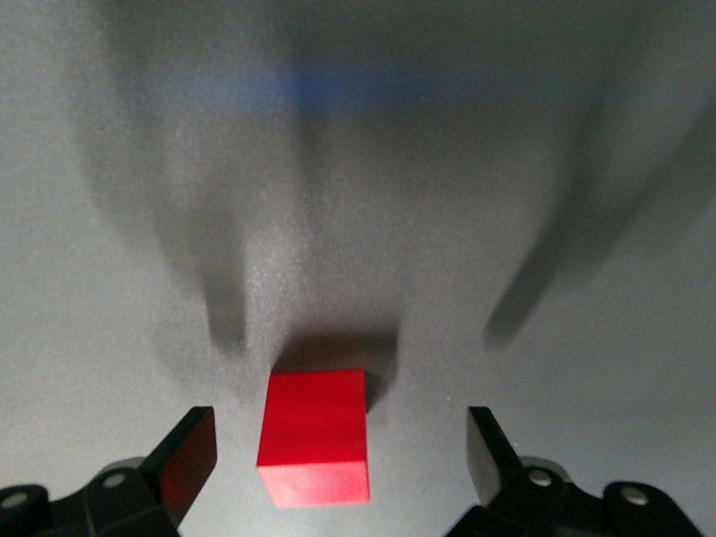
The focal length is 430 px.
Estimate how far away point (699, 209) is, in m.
0.116
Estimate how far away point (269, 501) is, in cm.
24.9
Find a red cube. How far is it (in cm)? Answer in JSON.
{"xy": [311, 463], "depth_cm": 13.6}
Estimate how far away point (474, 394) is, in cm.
17.6
